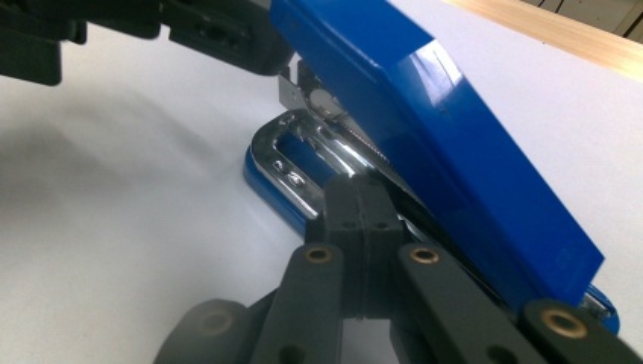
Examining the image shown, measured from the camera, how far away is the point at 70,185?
13.1 cm

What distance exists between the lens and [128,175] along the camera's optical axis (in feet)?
0.443

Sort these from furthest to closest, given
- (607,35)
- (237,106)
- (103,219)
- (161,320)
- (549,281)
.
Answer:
(607,35)
(237,106)
(103,219)
(161,320)
(549,281)

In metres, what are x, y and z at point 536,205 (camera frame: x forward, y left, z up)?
(0.080, -0.053, -0.006)

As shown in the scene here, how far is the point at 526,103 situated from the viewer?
17.0cm

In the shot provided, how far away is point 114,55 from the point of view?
18.4cm

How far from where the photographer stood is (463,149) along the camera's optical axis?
0.256 feet

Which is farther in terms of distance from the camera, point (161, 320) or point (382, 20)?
point (161, 320)

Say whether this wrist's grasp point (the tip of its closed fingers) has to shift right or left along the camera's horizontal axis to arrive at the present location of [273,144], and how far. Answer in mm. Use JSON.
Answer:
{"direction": "left", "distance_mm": 27}

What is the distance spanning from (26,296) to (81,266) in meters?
0.016

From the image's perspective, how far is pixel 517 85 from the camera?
0.585 feet

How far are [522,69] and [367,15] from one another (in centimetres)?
15.5

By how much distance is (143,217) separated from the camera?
12.3 cm

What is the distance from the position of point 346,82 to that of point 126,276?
9.5 centimetres

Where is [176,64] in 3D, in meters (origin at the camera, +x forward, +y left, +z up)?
(0.180, 0.079, 0.064)

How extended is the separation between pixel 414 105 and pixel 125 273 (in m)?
0.106

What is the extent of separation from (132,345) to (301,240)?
60 millimetres

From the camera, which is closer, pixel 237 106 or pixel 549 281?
pixel 549 281

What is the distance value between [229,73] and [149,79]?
0.042 m

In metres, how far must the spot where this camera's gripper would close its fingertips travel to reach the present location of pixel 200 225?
0.055

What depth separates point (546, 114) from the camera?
0.542ft

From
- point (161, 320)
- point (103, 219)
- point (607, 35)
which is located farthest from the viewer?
point (607, 35)

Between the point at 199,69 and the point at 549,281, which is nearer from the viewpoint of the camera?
the point at 549,281

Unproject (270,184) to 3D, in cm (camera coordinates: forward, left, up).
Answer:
(12.2, 1.9, -0.1)

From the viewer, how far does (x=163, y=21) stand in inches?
3.59

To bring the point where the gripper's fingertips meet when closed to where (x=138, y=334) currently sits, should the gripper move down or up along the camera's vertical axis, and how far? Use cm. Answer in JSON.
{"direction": "down", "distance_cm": 4.0}

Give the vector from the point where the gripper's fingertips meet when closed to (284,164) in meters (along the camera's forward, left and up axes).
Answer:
(0.007, 0.022, 0.013)
